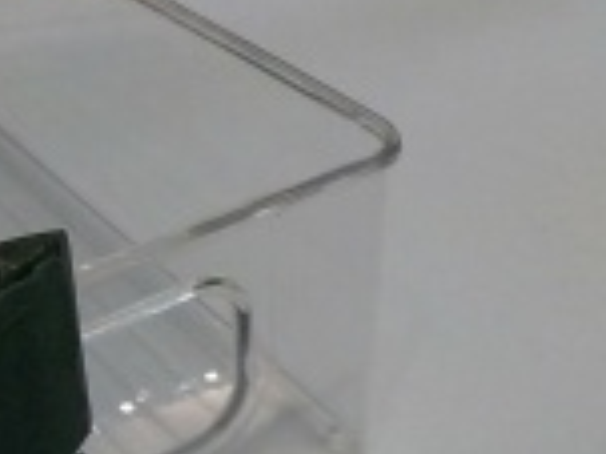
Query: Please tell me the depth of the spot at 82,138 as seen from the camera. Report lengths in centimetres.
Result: ~25.3 centimetres
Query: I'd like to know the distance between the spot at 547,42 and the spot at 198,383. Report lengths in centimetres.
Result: ~30.7 centimetres
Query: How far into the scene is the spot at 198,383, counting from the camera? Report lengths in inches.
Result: ~5.3 inches
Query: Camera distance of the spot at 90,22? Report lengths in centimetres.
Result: ~22.4 centimetres
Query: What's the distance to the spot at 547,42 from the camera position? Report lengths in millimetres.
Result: ~391 millimetres
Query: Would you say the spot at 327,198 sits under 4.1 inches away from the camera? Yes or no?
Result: no
